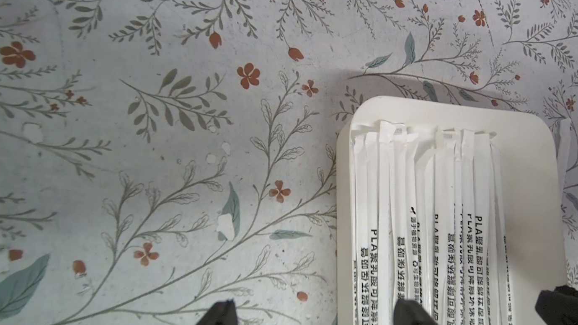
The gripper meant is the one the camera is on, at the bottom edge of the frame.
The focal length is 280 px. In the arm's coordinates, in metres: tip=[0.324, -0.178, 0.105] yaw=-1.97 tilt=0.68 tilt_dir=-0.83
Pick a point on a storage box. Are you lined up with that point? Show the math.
Storage box: pixel (527, 169)
Spot straight below the gripper: (279, 257)
Gap right in the picture ≈ 0.210 m
Gap up in the picture ≈ 0.059 m
Picture right, in the arm's axes = (cos(yaw), sin(yaw)) = (cos(-1.97), sin(-1.97)) = (-0.389, -0.921)
Picture up, in the arm's axes = (-sin(yaw), cos(yaw)) = (0.921, -0.389)
Move = gap right × picture right + gap up × picture up = 0.210 × (-0.389, -0.921) + 0.059 × (0.921, -0.389) = (-0.027, -0.216) m
Target = tip + move = (0.324, -0.178) + (-0.027, -0.216) = (0.297, -0.394) m
Length of the move = √((-0.027)² + (-0.216)²) = 0.218 m
Lined up (within 0.02 m)? 0.218 ≥ 0.02, so no
